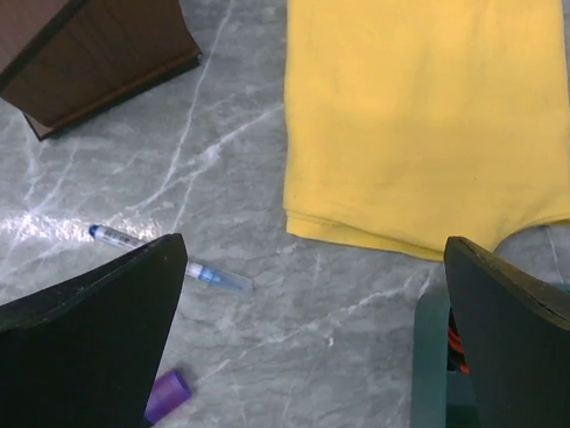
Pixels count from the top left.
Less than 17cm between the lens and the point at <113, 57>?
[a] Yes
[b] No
b
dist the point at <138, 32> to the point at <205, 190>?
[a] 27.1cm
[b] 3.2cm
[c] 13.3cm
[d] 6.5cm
c
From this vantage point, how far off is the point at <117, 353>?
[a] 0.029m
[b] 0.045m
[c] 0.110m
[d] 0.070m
c
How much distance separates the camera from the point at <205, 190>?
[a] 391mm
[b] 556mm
a
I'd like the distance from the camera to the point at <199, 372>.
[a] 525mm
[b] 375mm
b
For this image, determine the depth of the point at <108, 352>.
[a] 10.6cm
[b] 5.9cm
a
